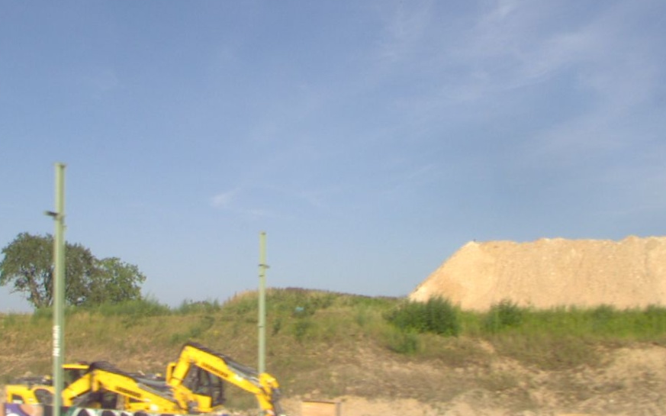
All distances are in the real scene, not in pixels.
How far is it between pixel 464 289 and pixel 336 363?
2071cm

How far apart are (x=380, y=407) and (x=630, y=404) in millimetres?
11974

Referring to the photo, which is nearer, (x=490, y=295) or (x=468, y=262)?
(x=490, y=295)

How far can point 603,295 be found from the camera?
5812cm

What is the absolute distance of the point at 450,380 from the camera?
42.8 m

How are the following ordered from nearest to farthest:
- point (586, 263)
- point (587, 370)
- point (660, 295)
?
point (587, 370), point (660, 295), point (586, 263)

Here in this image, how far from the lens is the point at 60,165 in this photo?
2092 cm

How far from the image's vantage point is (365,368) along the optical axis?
43.2 metres

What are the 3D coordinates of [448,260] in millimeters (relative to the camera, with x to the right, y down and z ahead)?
(9477, 4392, 66612)

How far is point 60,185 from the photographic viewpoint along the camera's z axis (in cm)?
2088

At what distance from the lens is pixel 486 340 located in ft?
157

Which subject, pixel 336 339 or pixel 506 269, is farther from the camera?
pixel 506 269

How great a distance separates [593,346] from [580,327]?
1790 mm

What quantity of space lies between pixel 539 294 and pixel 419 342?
1650 cm

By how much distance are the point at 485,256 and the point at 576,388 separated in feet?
78.2

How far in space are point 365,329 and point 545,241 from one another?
23.9m

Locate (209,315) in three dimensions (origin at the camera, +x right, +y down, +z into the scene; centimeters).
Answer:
(-849, 703, 5100)

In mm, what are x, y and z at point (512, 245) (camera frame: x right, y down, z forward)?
(14327, 3185, 65993)

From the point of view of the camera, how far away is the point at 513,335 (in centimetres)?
4816

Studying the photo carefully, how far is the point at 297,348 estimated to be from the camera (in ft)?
149

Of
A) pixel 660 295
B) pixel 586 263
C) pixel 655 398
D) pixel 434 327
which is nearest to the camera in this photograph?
pixel 655 398

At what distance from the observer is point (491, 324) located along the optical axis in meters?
48.4

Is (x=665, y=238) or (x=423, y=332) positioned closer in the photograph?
(x=423, y=332)
